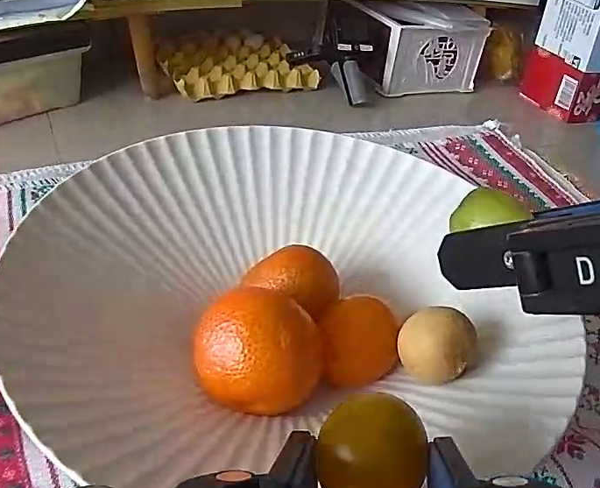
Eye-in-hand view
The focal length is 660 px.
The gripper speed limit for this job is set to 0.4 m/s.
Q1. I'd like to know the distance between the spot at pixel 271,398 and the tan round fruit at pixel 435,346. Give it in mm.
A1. 57

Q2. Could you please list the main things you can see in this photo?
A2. I can see a white ribbed bowl, several round fruits, black gripper parts, a patterned cloth, a yellow egg tray, and some boxes and bins in the background.

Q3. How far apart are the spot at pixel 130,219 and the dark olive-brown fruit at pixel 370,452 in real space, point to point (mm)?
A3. 162

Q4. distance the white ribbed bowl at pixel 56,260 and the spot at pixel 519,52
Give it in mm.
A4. 1413

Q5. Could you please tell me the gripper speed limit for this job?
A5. The gripper speed limit is 0.4 m/s.

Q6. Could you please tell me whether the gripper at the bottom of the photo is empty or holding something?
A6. It is holding a round, dark olive-brown fruit between its jaws.

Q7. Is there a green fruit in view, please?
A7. Yes, there is a green fruit on the right, partly hidden by a black gripper part.

